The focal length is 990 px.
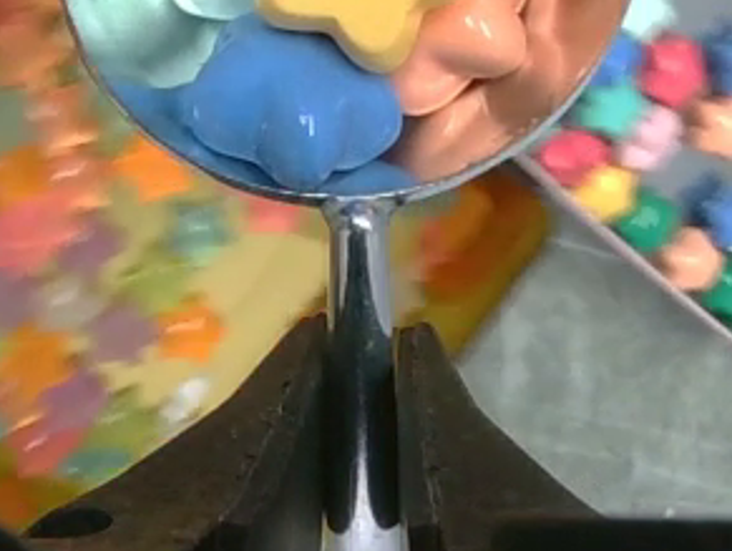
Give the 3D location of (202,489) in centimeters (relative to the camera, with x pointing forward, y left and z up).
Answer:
(8.3, 1.3, -1.8)

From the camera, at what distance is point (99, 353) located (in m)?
0.303

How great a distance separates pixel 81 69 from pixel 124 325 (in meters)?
0.079

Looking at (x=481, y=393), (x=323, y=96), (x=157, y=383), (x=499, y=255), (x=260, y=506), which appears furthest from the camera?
(x=481, y=393)

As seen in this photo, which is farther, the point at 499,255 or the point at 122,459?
the point at 122,459

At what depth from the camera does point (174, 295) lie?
305 millimetres

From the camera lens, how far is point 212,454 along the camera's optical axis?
0.092 m

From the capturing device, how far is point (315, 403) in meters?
0.114

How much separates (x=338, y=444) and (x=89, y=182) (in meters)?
0.184

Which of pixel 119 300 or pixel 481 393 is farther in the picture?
pixel 481 393

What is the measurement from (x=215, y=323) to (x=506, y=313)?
0.106 metres

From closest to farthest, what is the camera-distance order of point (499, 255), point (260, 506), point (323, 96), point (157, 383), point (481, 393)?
point (260, 506)
point (323, 96)
point (499, 255)
point (157, 383)
point (481, 393)

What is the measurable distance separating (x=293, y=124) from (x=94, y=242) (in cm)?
19.3

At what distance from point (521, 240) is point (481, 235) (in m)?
0.027

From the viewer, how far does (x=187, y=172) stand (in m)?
0.290

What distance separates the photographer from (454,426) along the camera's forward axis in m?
0.099

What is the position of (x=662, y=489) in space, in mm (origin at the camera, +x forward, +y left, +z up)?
(413, -124, -89)

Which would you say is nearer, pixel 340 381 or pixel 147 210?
pixel 340 381

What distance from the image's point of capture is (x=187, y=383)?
12.51 inches

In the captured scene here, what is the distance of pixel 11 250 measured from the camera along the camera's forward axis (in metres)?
0.281

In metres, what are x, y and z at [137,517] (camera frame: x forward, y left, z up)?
(0.076, 0.017, -0.018)

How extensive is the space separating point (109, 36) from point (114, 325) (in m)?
0.202

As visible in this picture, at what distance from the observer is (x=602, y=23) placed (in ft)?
0.361
